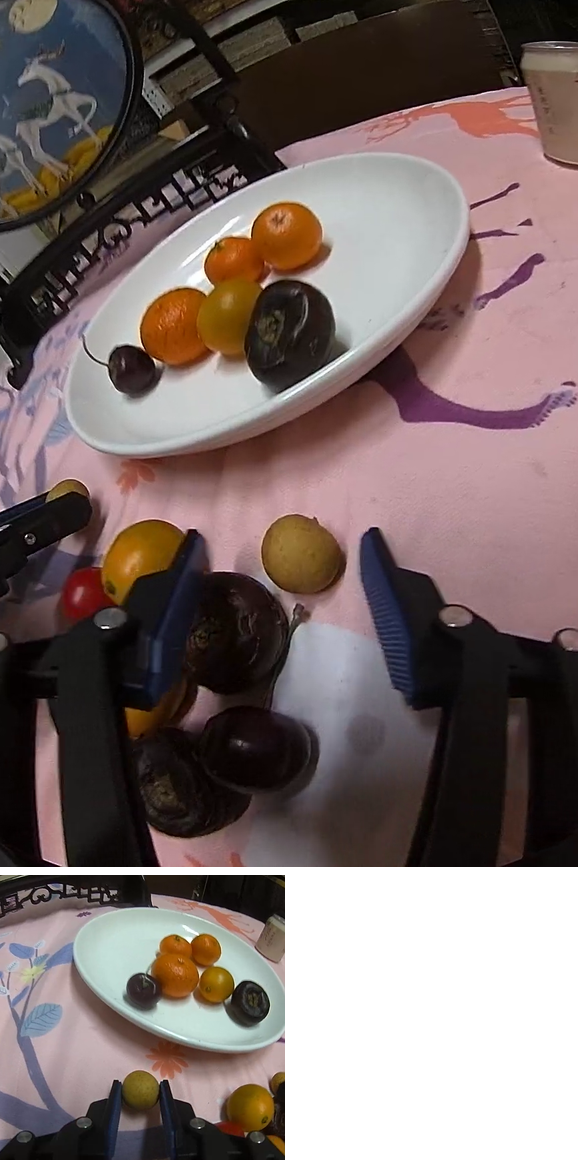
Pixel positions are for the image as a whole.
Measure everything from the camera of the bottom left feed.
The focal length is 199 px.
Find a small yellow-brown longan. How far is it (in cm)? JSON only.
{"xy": [140, 1093], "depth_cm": 11.1}
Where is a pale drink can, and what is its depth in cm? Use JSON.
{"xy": [274, 937], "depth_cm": 28.3}
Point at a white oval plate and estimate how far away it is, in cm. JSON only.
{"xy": [107, 936], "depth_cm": 22.0}
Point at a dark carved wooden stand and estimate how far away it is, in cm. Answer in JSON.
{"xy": [10, 907], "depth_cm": 22.0}
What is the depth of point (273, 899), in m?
1.213
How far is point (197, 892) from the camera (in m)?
0.842
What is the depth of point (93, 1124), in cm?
7.9
